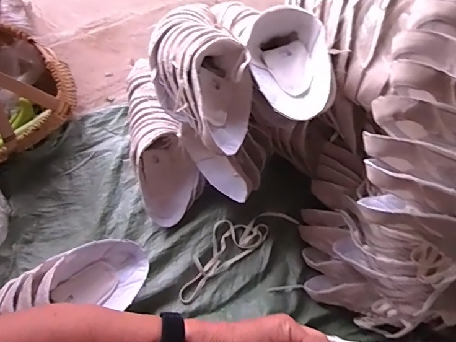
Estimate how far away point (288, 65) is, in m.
0.685
